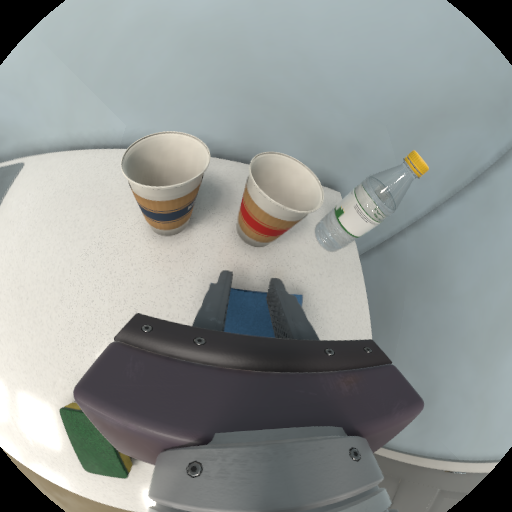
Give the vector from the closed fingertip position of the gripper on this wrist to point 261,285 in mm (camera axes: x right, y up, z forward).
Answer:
(13, -11, 73)

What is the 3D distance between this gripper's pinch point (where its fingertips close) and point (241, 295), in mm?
57

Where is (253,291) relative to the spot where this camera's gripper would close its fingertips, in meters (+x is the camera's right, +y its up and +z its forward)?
(0.003, -0.017, 0.063)

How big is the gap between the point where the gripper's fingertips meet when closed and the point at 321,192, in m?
0.133

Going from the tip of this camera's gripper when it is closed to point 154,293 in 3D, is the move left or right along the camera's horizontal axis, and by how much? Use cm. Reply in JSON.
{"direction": "left", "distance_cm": 11.6}

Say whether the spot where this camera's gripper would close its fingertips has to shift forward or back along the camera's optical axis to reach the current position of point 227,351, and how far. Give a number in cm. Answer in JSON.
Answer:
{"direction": "back", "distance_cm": 12.4}

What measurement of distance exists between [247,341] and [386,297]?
2.563 feet

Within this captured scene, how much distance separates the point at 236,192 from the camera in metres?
0.307

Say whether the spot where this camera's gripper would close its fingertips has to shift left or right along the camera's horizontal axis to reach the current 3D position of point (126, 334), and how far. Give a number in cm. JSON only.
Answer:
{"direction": "left", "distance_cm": 4.0}

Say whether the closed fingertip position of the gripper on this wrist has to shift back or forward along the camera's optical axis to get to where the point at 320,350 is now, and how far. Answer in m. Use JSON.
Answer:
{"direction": "back", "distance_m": 0.116}

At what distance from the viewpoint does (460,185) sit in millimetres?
322

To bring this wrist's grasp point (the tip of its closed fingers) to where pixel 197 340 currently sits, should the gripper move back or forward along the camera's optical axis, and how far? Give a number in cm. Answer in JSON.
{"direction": "back", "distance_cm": 12.2}

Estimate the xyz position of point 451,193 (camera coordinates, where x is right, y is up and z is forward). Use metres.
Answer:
(0.629, 0.201, 0.363)

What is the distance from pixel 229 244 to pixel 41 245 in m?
0.305

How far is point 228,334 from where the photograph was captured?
7.0cm

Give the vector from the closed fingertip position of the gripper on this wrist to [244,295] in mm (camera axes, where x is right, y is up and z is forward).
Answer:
(-9, -20, 53)

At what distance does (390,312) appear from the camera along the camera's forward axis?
0.600m

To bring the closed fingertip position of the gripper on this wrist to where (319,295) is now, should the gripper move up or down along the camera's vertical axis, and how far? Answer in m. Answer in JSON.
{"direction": "down", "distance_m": 0.032}

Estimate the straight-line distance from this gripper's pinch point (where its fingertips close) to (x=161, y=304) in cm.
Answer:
11.2

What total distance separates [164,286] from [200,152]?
16.1cm
